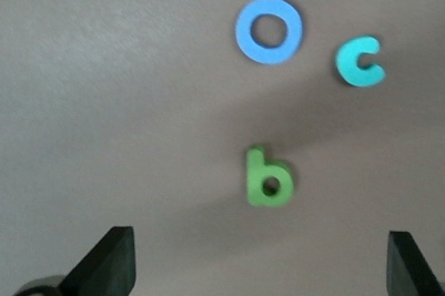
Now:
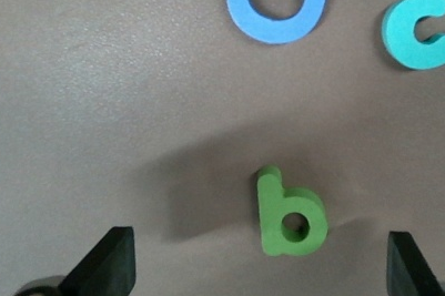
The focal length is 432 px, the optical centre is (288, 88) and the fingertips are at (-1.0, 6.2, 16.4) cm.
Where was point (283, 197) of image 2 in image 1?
[264, 165]
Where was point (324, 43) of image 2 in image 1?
[298, 65]
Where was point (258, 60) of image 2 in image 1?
[253, 73]
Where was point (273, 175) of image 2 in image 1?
[258, 150]
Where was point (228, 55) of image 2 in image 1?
[233, 68]
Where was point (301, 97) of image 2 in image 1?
[280, 98]
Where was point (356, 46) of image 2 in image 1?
[319, 67]
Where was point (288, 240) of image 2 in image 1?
[265, 195]
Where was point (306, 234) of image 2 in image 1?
[278, 191]
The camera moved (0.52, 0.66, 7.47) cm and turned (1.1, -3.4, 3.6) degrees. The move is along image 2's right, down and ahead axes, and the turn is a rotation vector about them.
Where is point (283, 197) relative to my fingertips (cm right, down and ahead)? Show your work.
Same point in image 1: (264, 165)
Lens distortion: small
With the camera's turn undone = (264, 165) rotated by (-1.1, 3.4, -3.6) degrees = (295, 174)
Shift in y = 174 - 197 = -23 px
Pixels from centre = 174 - 88 = 86 px
Depth = (focal length * move down - pixels from centre * move ahead) / shift = (432 * 0.66 - 86 * 7.47) / (-23) = (285.12 - 642.42) / (-23) = -357.3 / (-23) = 15.5 cm
Right of the camera = (x - centre x) * depth / focal length = (283 - 288) * 15.5 / 432 = -0.2 cm
Down from the camera = (y - centre y) * depth / focal length = (197 - 88) * 15.5 / 432 = 3.9 cm
From the fingertips = (right, down, depth) - fingertips = (-0.2, 3.9, 15.5) - (-1.0, 6.2, 16.4) = (0.8, -2.3, -0.9) cm
Is that point where the fingertips would close? no
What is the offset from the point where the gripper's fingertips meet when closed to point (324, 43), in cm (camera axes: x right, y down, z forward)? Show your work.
Same point in image 1: (298, 65)
Lens distortion: small
With the camera's turn undone = (298, 65) rotated by (-1.1, 3.4, -3.6) degrees = (322, 72)
Shift in y = 72 - 43 = 29 px
Pixels from centre = 72 - 88 = -16 px
Depth = (focal length * move down - pixels from centre * move ahead) / shift = (432 * 0.66 - (-16) * 7.47) / 29 = (285.12 - (-119.52)) / 29 = 404.64 / 29 = 14.0 cm
Right of the camera = (x - centre x) * depth / focal length = (324 - 288) * 14.0 / 432 = 1.2 cm
Down from the camera = (y - centre y) * depth / focal length = (43 - 88) * 14.0 / 432 = -1.5 cm
From the fingertips = (right, down, depth) - fingertips = (1.2, -1.5, 14.0) - (-1.0, 6.2, 16.4) = (2.2, -7.7, -2.4) cm
Is that point where the fingertips would close? no
